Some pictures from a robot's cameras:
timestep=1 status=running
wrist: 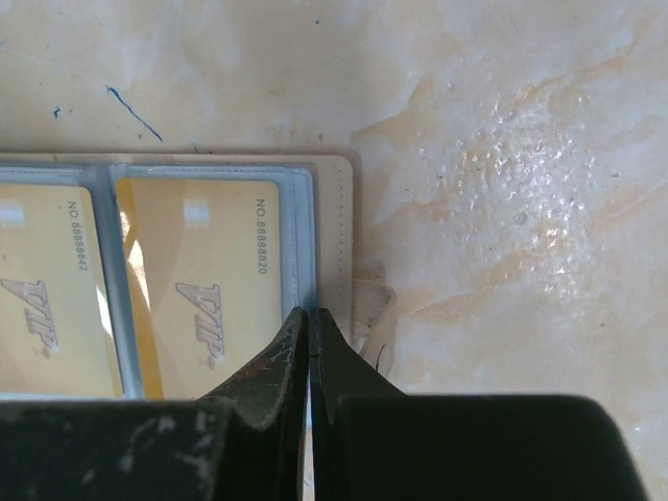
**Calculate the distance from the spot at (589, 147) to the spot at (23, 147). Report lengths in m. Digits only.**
0.185

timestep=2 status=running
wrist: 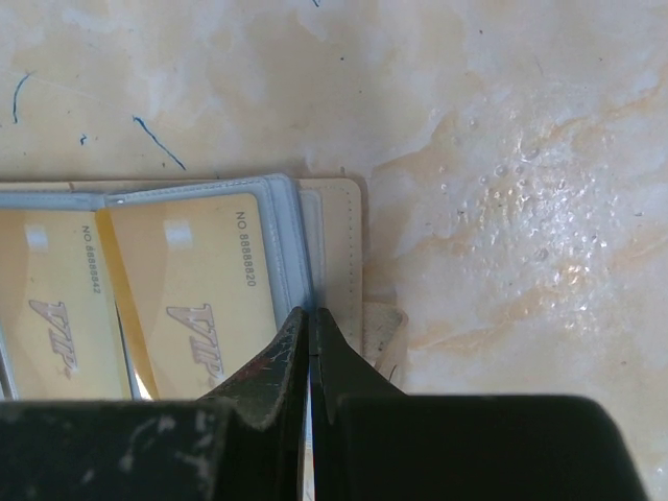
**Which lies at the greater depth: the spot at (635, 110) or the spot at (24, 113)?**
spot at (24, 113)

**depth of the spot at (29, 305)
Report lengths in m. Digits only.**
0.167

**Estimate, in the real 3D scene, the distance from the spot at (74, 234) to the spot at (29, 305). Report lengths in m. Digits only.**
0.039

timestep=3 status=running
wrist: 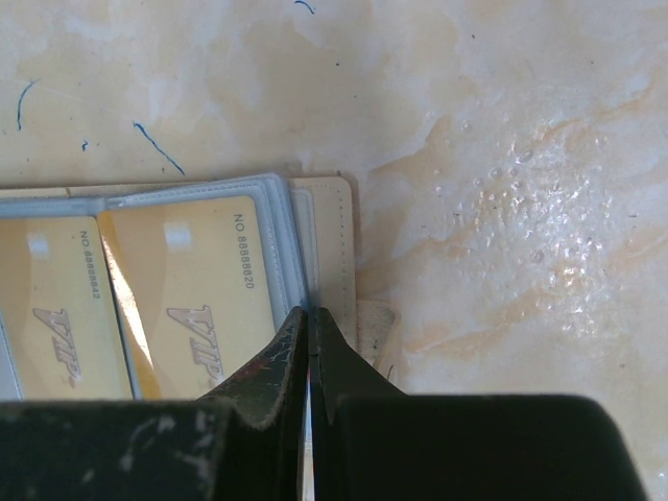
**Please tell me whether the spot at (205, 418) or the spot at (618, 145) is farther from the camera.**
spot at (618, 145)

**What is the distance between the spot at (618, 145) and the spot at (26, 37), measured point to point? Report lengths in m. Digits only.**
0.191

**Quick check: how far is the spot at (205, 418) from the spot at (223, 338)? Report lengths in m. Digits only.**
0.125

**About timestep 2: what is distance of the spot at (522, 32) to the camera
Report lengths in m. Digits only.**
0.122

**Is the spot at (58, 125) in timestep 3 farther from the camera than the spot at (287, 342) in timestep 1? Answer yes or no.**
yes

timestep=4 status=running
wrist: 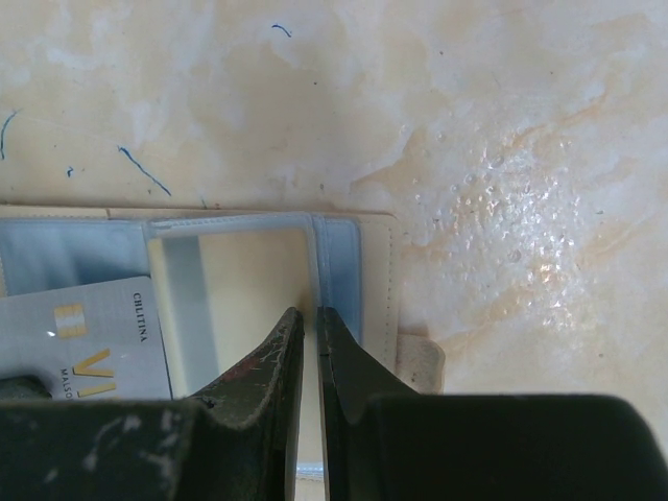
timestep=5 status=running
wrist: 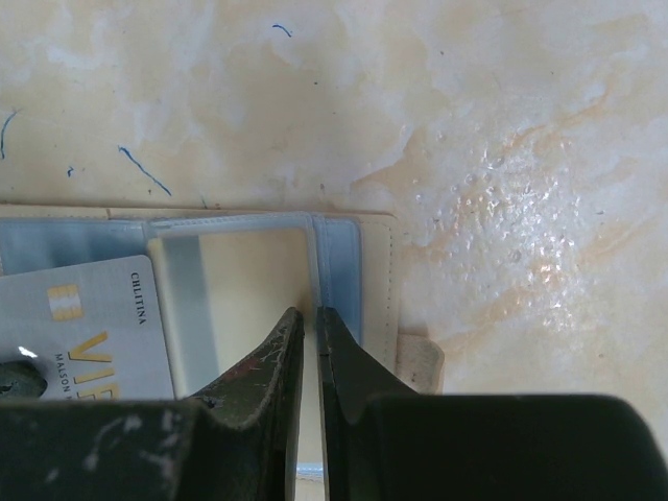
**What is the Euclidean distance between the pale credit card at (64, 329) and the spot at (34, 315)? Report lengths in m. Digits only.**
0.009

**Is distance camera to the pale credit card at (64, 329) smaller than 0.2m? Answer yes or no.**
yes

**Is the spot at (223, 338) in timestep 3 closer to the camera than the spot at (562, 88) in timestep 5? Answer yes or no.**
no

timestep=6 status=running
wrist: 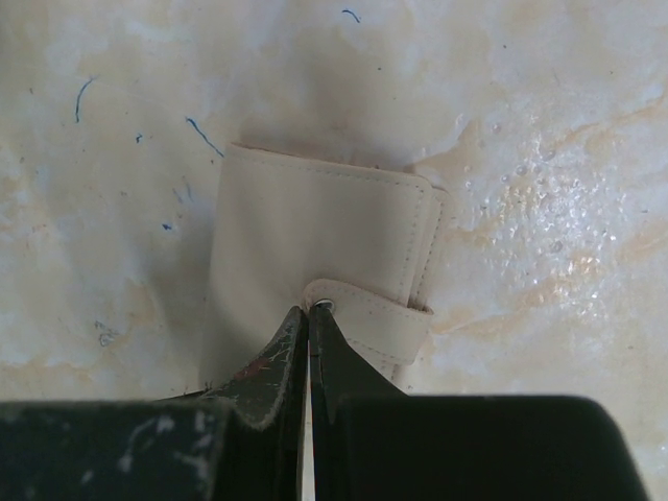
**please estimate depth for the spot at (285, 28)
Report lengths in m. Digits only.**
0.151

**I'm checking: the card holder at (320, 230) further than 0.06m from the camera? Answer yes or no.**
yes

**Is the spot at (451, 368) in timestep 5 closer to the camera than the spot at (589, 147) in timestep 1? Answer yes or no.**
no

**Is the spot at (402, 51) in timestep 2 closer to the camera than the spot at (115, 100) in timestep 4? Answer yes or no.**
yes

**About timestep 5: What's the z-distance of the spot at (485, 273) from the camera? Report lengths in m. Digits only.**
0.147

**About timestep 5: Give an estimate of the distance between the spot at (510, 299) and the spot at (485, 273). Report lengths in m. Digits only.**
0.012

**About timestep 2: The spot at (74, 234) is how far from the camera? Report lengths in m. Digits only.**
0.154

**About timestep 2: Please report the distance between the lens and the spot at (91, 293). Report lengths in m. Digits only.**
0.159

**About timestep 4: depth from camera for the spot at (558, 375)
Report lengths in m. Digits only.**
0.151

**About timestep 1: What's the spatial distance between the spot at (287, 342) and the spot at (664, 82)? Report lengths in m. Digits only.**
0.120

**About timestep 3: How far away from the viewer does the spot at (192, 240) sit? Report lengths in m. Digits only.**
0.145

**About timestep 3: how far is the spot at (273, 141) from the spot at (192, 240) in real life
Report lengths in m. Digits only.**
0.041

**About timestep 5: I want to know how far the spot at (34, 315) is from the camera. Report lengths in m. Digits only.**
0.138

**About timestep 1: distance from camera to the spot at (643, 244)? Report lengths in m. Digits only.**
0.134

